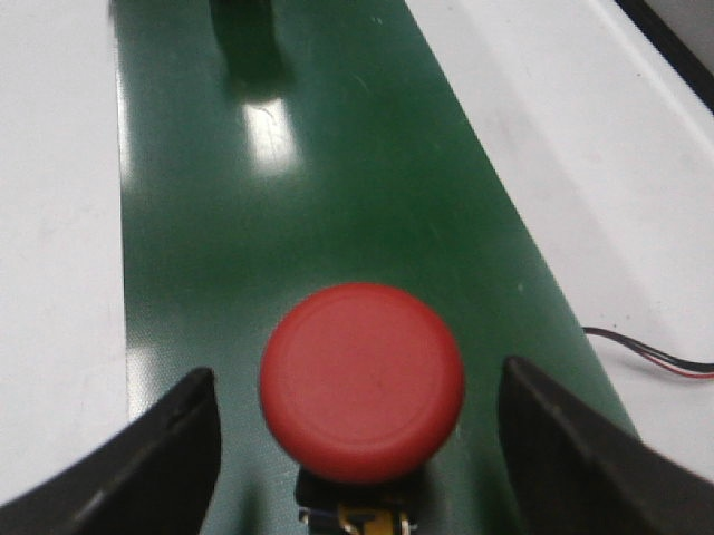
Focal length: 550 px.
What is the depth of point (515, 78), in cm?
35.6
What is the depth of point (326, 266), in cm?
20.0
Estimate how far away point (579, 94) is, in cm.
34.7
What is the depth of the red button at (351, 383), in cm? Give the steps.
True size ≈ 4.1 cm
Opposite edges: (260, 383), (463, 383)
Size in the image = 463 - 260 = 203 px
Depth = focal length × true size / size in the image = 550 × 4.1 / 203 = 11.1 cm
